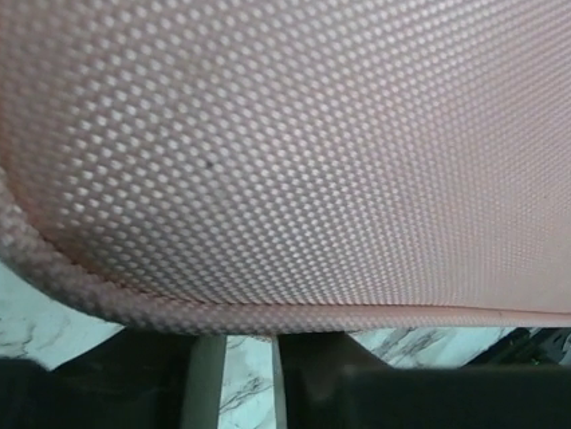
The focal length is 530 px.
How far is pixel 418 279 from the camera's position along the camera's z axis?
98 millimetres

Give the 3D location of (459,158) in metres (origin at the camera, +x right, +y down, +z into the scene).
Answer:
(0.029, -0.009, 0.088)

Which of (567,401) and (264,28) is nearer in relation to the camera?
(567,401)

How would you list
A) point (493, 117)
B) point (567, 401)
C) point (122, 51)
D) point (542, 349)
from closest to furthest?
point (567, 401) → point (122, 51) → point (493, 117) → point (542, 349)

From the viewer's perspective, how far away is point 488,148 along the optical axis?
92 mm

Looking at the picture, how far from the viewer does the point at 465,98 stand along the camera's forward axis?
0.083 m

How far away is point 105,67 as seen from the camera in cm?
6.0

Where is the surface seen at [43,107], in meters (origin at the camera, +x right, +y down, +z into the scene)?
(-0.029, -0.013, 0.061)

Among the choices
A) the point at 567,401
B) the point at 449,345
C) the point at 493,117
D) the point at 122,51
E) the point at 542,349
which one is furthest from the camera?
the point at 542,349

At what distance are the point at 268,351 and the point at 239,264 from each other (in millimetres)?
187

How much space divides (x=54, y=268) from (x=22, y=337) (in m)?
0.116

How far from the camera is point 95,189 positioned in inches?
2.59

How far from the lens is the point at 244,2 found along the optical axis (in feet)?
0.203

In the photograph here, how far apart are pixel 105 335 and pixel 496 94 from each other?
0.156 metres

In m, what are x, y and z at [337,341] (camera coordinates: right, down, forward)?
(0.009, 0.021, 0.089)

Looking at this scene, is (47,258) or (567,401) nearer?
(567,401)

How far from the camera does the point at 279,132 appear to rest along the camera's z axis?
0.229ft

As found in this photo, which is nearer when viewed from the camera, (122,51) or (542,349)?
(122,51)

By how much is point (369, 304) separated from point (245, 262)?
0.029 meters

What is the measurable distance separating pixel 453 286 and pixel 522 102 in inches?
1.49

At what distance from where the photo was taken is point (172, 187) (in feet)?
0.223

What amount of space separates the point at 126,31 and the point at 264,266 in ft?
0.125

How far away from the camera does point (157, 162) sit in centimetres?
6.6
